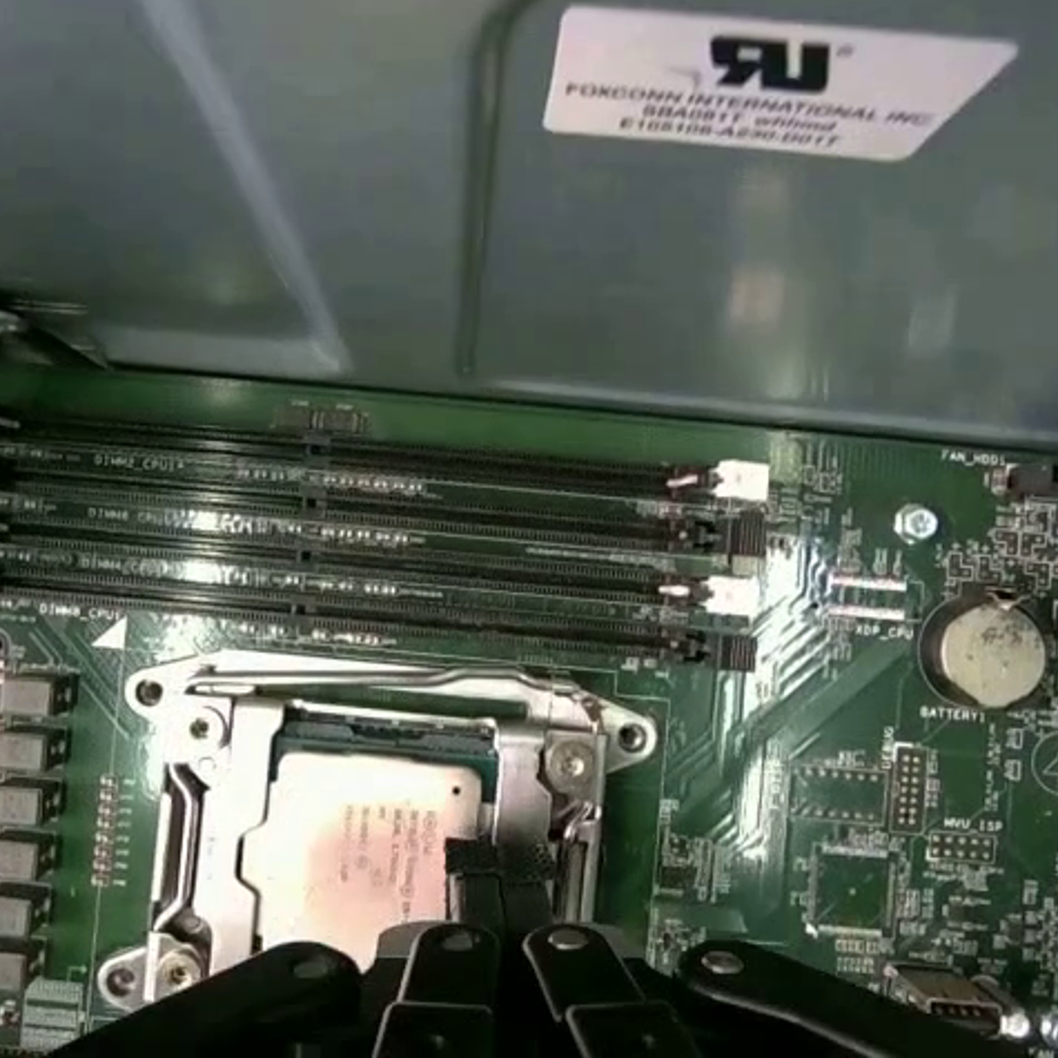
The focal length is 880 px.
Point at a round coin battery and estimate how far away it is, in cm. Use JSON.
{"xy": [981, 644], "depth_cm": 16.5}
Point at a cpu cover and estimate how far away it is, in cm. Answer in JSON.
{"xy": [246, 778], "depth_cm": 16.4}
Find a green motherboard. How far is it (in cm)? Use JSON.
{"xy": [825, 883], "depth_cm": 16.9}
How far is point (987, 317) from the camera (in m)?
0.11
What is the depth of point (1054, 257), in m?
0.09
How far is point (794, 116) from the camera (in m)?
0.07
